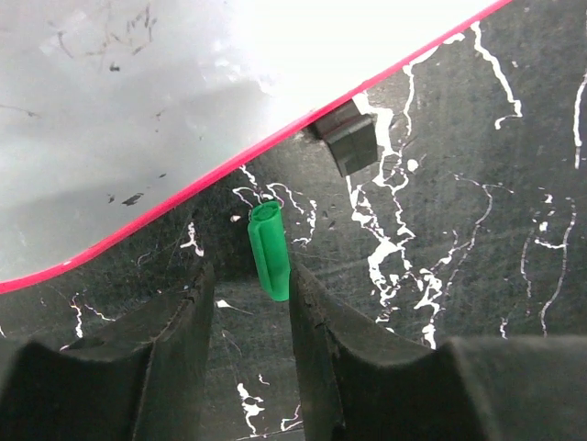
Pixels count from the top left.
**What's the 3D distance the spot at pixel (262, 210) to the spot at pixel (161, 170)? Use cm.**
The distance of the spot at pixel (262, 210) from the spot at pixel (161, 170) is about 6.4 centimeters.

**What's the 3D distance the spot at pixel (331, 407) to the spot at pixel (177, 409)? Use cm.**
The distance of the spot at pixel (331, 407) from the spot at pixel (177, 409) is about 3.4 centimeters.

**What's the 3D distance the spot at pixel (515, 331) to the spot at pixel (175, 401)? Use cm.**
The distance of the spot at pixel (515, 331) from the spot at pixel (175, 401) is about 19.5 centimeters.

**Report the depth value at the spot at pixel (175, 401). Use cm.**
The range from the camera to the spot at pixel (175, 401) is 7.7 centimeters.

